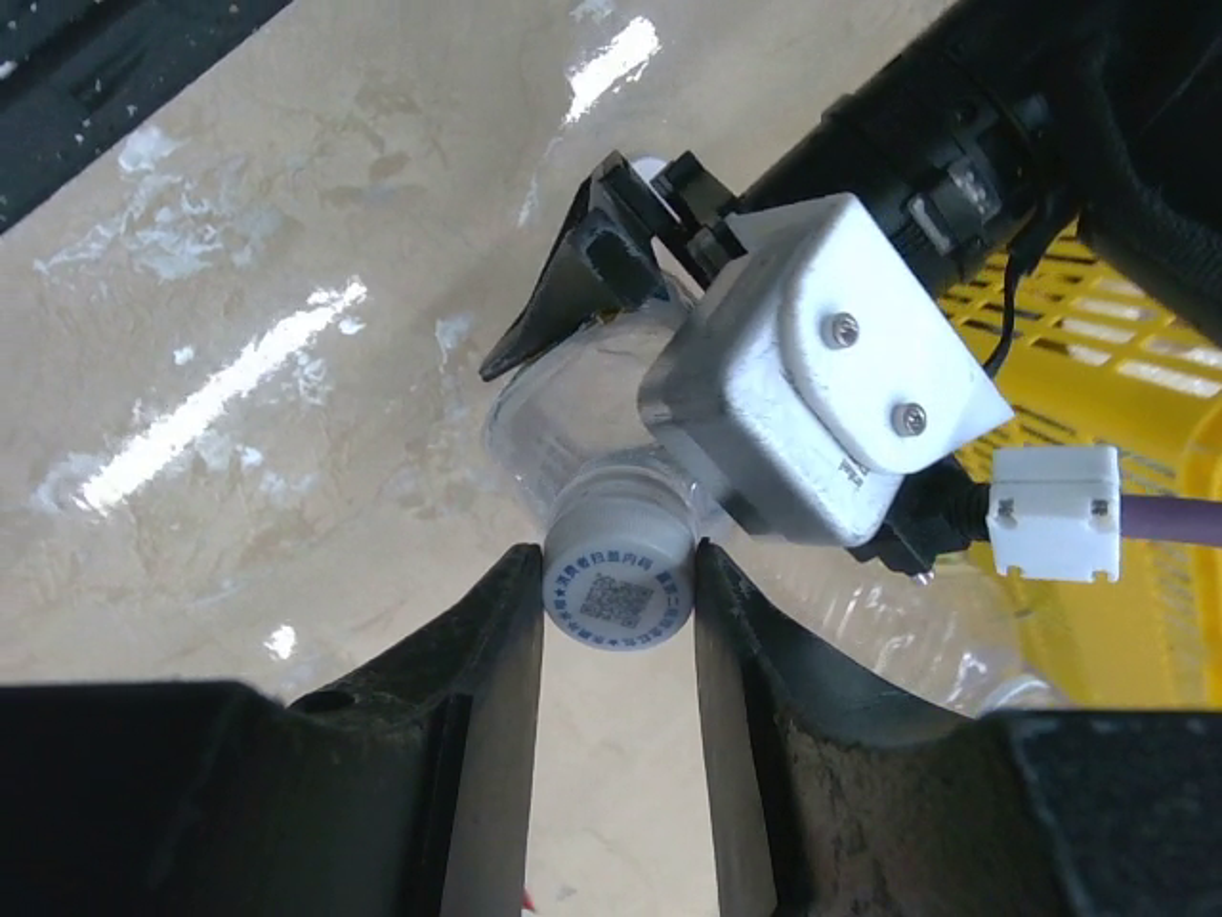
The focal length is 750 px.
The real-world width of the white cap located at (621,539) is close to 2.7cm.
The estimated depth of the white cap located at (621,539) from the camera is 13.4cm.
